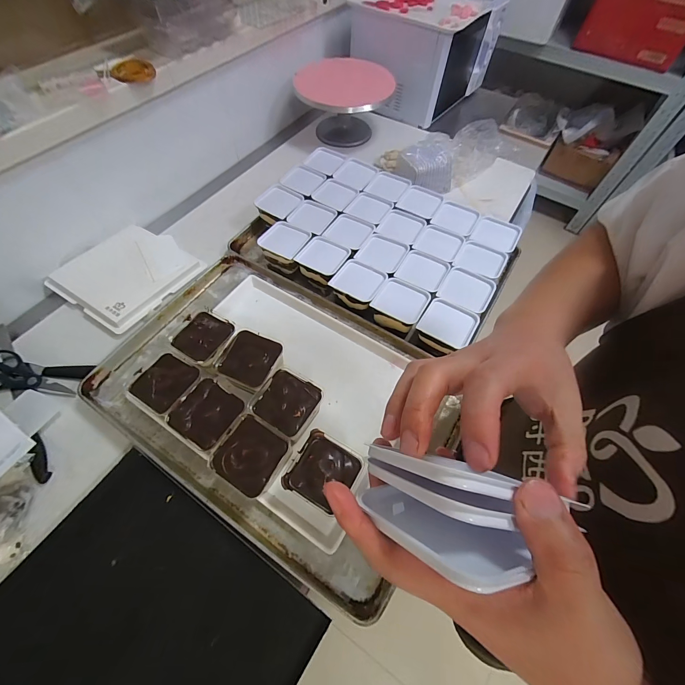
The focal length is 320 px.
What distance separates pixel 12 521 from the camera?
0.459 meters

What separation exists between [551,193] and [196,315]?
7.394 feet

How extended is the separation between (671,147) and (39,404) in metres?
2.599

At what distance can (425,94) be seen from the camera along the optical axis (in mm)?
1063

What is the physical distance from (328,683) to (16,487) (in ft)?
4.134

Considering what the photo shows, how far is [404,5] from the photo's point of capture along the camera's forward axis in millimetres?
955

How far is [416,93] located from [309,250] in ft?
2.675

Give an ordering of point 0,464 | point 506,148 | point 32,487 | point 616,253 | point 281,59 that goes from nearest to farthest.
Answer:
point 616,253, point 0,464, point 32,487, point 281,59, point 506,148

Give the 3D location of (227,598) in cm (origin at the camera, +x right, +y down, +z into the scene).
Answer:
(-17.6, 39.0, 48.8)

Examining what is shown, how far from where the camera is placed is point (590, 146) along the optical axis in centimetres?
184.9

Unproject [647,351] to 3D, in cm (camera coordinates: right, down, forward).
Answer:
(23.1, 0.7, 24.2)

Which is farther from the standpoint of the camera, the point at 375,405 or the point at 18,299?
the point at 18,299

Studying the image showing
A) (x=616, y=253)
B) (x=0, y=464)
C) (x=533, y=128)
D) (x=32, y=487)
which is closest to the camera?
(x=616, y=253)

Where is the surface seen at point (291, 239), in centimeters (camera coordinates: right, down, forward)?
(-11.2, -22.6, 70.4)

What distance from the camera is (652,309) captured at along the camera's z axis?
0.255m

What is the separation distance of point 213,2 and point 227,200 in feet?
1.298

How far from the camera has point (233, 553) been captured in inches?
20.60

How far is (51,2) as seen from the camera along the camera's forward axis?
594mm

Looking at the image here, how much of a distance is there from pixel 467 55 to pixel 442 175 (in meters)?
0.639

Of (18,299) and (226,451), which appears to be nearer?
(226,451)

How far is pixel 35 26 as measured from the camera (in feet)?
2.012

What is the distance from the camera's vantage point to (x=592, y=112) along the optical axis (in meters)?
1.823

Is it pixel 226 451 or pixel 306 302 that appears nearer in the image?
pixel 226 451
